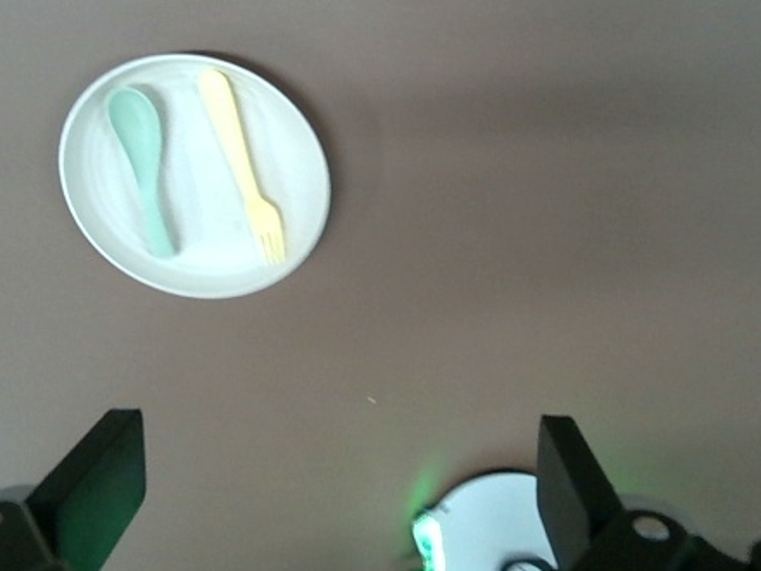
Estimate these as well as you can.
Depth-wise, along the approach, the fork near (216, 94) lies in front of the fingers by 33 cm.
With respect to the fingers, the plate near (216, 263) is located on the left.
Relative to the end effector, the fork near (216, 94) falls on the left.
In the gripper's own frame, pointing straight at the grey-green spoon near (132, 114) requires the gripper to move up.
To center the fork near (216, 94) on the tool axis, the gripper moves 11 cm to the left and 11 cm up.
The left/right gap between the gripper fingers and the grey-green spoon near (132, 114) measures 18 cm to the left.
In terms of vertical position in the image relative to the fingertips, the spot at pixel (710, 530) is further down.
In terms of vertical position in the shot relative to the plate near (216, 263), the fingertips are further down.
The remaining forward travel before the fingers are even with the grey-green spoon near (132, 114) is 34 cm.
